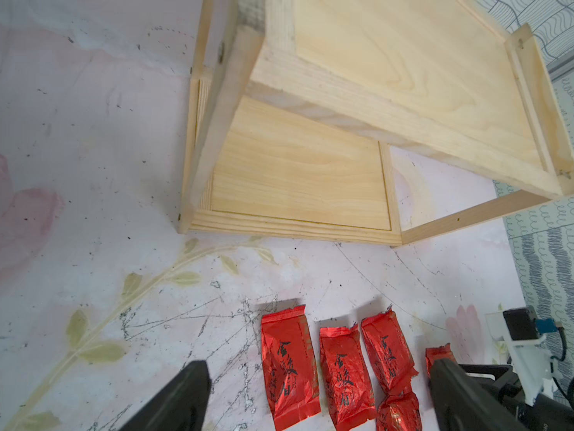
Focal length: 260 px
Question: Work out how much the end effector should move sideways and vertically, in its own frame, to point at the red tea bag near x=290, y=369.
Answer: left 3.0 centimetres, down 14.9 centimetres

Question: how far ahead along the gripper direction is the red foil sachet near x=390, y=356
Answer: 16.4 centimetres

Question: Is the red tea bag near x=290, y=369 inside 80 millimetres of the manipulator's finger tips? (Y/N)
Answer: N

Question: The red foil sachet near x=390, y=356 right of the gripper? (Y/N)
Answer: Y

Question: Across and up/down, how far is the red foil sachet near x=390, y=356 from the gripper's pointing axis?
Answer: right 9.0 centimetres, down 19.8 centimetres

